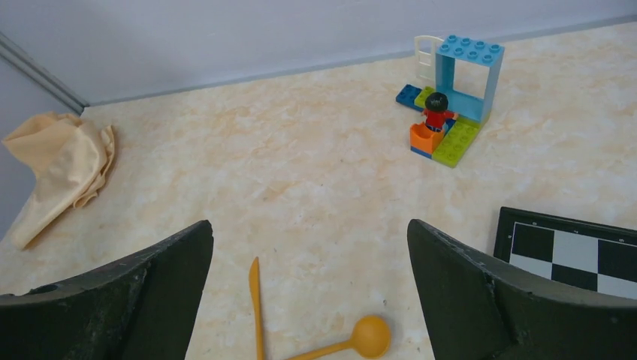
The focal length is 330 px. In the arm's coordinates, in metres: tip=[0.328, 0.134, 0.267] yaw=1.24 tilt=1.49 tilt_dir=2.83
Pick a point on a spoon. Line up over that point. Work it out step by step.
Spoon: pixel (370, 339)
Where the gripper would land: (382, 327)
Error right in the image ≈ -0.013 m
Error up in the image ≈ -0.011 m
Image right, in the arm's axes = (cos(yaw), sin(yaw)) = (cos(1.24), sin(1.24)) = (0.325, 0.946)
Image up, in the arm's axes = (-sin(yaw), cos(yaw)) = (-0.946, 0.325)
Move = error right * image right + error up * image up = -0.013 * (0.325, 0.946) + (-0.011) * (-0.946, 0.325) = (0.006, -0.016) m
New position = tip + move = (0.328, 0.134) + (0.006, -0.016) = (0.334, 0.118) m
Distance to move = sqrt(0.006^2 + (-0.016)^2) = 0.017 m
Already lined up (within 0.02 m)? 0.017 < 0.02, so yes
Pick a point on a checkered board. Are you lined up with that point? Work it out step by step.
Checkered board: pixel (580, 253)
Where the gripper would land: (382, 327)
Error right in the image ≈ 0.199 m
Error up in the image ≈ 0.052 m
Image right, in the arm's axes = (cos(yaw), sin(yaw)) = (cos(1.24), sin(1.24)) = (0.325, 0.946)
Image up, in the arm's axes = (-sin(yaw), cos(yaw)) = (-0.946, 0.325)
Move = error right * image right + error up * image up = 0.199 * (0.325, 0.946) + 0.052 * (-0.946, 0.325) = (0.015, 0.205) m
New position = tip + move = (0.328, 0.134) + (0.015, 0.205) = (0.343, 0.339) m
Distance to move = sqrt(0.015^2 + 0.205^2) = 0.206 m
Lined up (within 0.02 m)? 0.206 >= 0.02, so no
